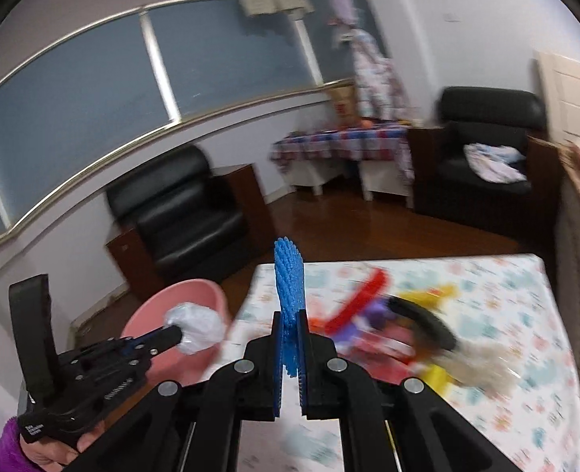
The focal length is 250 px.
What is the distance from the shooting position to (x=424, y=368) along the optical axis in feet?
0.65

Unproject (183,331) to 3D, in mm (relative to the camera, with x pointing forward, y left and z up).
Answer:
(212, 104, -92)

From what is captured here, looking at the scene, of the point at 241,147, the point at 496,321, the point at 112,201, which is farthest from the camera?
the point at 241,147

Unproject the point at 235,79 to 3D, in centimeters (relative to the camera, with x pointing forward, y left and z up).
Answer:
(178.5, 45.9, 135.9)

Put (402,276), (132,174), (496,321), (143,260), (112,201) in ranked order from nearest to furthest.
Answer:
(496,321), (402,276), (143,260), (112,201), (132,174)

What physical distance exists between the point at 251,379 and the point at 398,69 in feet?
6.87

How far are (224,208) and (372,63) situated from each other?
58.23 inches

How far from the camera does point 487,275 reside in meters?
0.29

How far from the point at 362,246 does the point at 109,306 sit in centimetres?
190.7

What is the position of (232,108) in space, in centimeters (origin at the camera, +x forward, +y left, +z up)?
(181.3, 46.8, 105.9)

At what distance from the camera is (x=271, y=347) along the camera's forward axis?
0.300 feet

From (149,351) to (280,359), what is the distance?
13.9 centimetres

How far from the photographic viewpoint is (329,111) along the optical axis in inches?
98.70

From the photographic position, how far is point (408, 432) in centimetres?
5.0

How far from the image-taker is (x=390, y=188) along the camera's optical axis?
1566 millimetres

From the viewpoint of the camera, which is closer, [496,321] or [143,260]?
[496,321]

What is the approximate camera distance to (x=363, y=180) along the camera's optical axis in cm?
171.7

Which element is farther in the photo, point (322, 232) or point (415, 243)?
point (322, 232)

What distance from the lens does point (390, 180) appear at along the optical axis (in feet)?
5.04

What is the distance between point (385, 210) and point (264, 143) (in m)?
1.23

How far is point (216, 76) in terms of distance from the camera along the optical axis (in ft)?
5.50

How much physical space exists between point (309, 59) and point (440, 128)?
177.2cm

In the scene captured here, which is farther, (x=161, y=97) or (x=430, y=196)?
(x=161, y=97)
